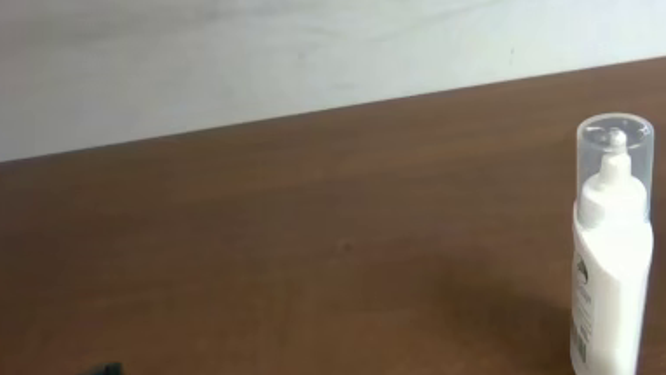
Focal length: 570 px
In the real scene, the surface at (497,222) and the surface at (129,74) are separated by 42.9 centimeters, point to point.
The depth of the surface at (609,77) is 56.5 centimeters.
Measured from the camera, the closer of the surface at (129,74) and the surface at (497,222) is the surface at (497,222).
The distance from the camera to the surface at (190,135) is 65.3 centimeters.
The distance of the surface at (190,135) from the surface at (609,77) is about 45.8 centimeters.
